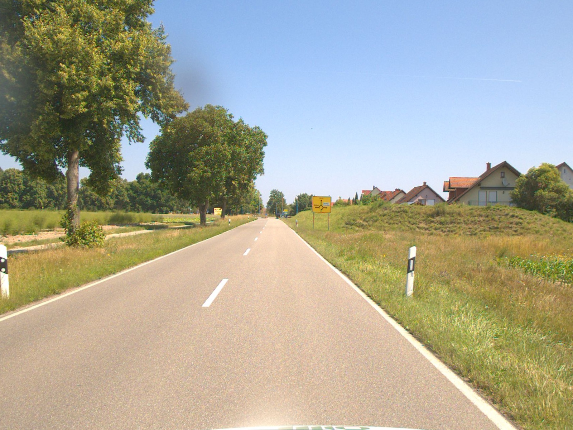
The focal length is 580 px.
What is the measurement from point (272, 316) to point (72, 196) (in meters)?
15.1

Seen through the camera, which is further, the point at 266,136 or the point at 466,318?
the point at 266,136

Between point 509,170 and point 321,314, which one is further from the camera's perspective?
point 509,170

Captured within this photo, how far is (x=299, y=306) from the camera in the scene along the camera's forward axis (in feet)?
31.6

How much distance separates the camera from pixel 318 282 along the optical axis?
13193 millimetres

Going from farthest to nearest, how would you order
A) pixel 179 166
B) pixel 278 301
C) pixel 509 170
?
pixel 509 170 → pixel 179 166 → pixel 278 301

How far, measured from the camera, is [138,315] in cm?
877

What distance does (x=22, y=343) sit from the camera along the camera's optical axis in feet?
22.7

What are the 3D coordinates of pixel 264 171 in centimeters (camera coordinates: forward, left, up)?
(6371, 238, 453)

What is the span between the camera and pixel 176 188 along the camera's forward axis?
191 feet

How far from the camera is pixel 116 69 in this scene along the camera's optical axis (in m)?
18.7

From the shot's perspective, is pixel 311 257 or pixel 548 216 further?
pixel 548 216

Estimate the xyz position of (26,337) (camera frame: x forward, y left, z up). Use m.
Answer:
(7.35, 3.28, -1.47)

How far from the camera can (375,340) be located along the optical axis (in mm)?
7188

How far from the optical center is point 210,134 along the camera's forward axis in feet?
182

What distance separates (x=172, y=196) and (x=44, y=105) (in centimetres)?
4362

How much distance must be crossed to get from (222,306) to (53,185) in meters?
16.4

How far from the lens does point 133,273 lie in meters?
15.0

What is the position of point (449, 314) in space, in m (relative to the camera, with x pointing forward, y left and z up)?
(8.06, -2.27, -1.32)

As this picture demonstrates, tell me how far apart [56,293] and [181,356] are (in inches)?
234

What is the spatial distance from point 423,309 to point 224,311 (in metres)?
3.04

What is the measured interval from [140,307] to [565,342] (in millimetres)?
6250

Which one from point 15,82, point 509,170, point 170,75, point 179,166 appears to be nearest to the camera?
point 15,82
